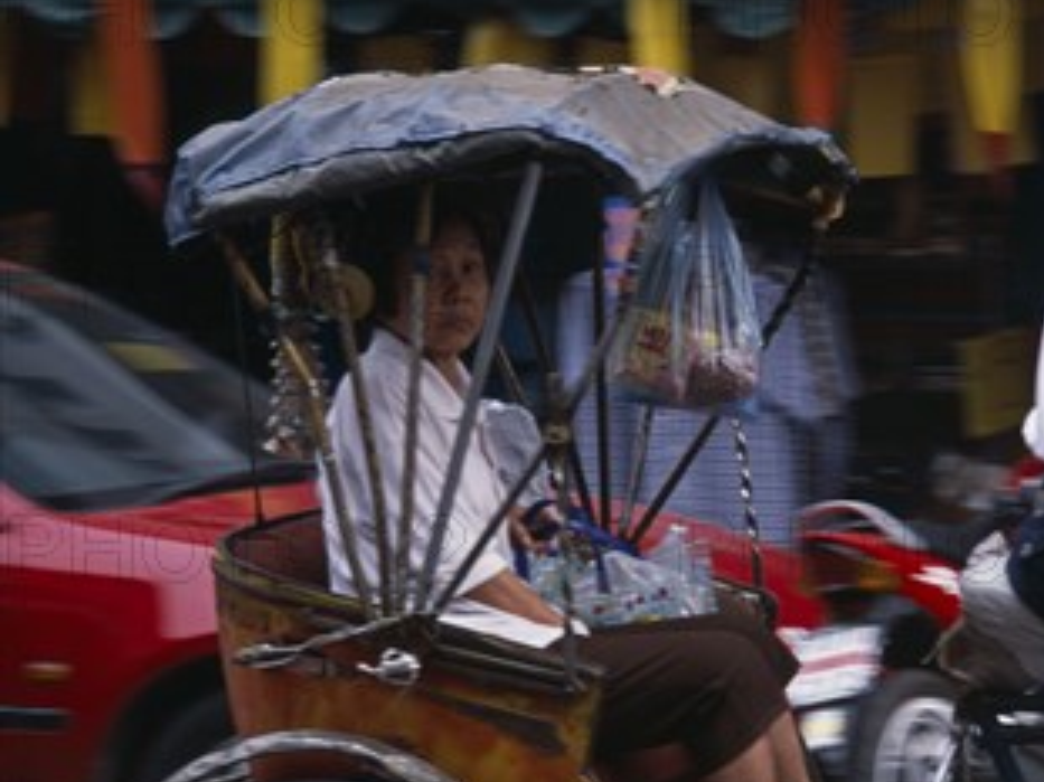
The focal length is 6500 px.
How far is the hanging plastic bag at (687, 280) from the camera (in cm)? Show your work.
Edges: (713, 180), (666, 407)
True size ≈ 34.5 cm
Apparent size = √((713 − 666)² + (407 − 180)²) = 232 px
Depth = focal length × true size ÷ apparent size = 6500 × 34.5 ÷ 232 = 966.6 cm
